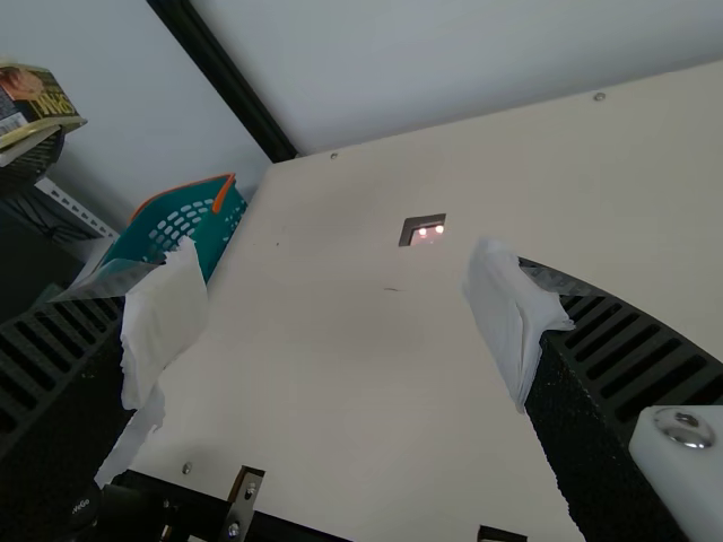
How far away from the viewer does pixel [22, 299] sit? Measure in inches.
~43.0 inches
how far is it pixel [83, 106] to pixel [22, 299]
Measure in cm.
~50.2 centimeters
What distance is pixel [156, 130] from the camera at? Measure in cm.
~100.6 centimeters
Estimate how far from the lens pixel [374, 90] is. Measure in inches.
~29.9 inches
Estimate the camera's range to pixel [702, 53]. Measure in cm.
~56.9 centimeters
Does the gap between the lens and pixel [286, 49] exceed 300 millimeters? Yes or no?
yes
